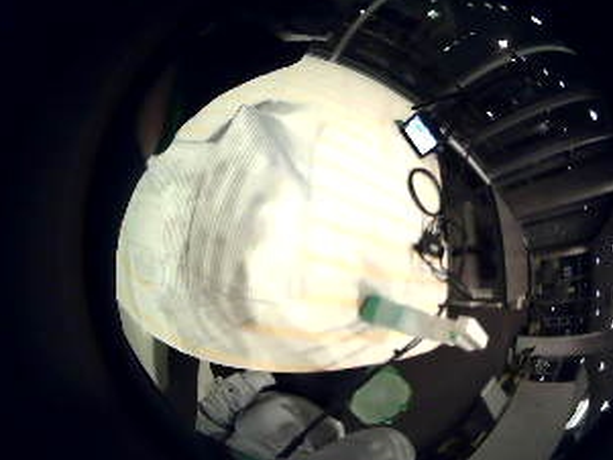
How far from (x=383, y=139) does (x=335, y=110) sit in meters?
0.157

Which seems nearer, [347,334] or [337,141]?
[347,334]

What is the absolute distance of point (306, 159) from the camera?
29.4cm

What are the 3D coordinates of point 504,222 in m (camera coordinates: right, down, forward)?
(1.390, -0.076, 0.586)

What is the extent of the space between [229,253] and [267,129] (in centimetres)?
18.5

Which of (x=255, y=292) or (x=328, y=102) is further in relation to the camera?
(x=328, y=102)

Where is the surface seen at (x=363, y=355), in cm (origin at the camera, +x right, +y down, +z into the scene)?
(9.0, 24.4, 25.0)

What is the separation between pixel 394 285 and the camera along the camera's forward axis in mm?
292

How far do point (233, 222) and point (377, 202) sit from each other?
0.276 metres

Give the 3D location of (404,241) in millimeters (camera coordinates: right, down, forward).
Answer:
(213, 24, 322)

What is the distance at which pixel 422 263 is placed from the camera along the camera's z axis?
321 mm

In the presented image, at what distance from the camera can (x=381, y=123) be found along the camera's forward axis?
40.3 centimetres

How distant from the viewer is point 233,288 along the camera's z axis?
20.8 cm

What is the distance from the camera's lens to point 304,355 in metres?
0.236

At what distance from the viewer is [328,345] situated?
0.247 m

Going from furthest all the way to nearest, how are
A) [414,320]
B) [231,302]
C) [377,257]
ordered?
[377,257]
[231,302]
[414,320]

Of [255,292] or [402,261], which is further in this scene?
[402,261]

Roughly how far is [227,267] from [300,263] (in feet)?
0.352

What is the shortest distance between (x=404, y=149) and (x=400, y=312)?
17.77 inches

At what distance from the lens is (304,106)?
0.971ft

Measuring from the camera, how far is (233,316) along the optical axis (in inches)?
9.03

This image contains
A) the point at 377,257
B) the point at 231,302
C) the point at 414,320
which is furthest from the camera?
the point at 377,257

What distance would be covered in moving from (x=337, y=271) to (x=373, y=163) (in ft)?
0.856
